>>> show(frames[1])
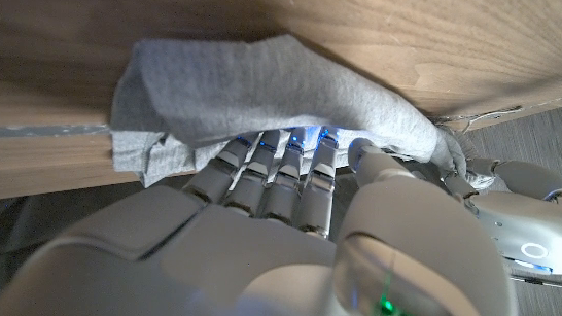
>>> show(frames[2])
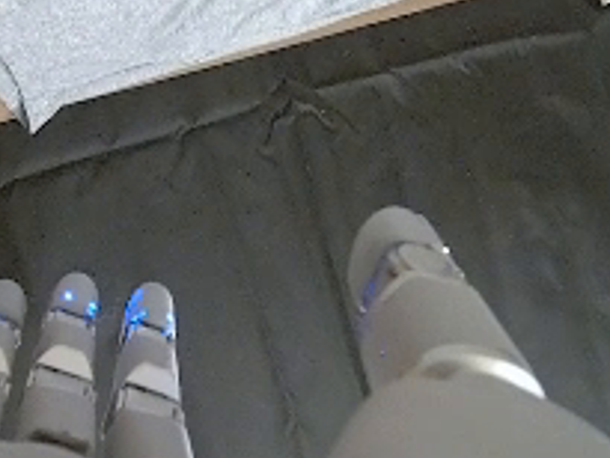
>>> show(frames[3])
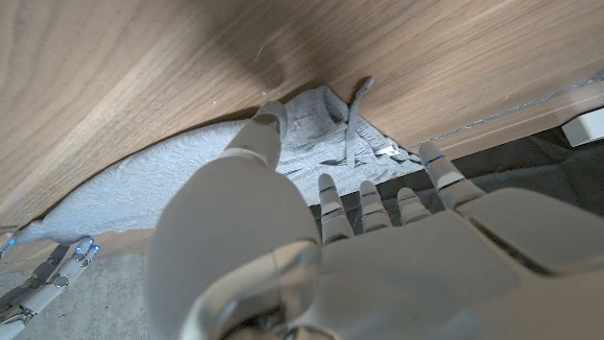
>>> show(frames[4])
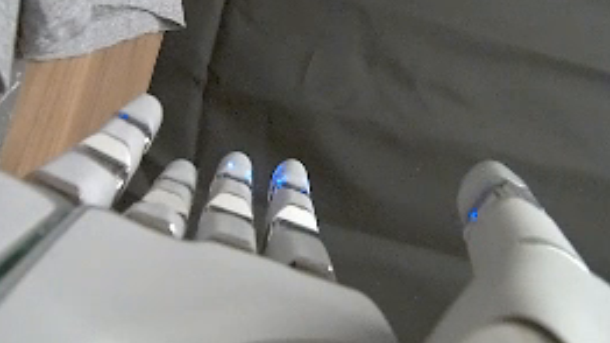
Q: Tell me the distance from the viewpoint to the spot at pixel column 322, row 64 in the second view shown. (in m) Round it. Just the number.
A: 0.72
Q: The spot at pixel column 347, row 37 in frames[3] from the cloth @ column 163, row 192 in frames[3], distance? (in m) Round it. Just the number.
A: 0.26
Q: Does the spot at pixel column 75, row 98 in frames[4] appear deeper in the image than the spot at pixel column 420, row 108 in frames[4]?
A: No.
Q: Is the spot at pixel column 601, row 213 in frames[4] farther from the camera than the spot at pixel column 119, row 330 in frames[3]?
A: No.
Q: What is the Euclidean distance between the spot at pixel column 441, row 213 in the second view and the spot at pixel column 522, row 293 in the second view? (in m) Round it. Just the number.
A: 0.12
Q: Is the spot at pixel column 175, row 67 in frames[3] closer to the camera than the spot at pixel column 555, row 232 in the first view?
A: Yes.
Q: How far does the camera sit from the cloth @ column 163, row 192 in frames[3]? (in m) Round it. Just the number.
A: 0.28
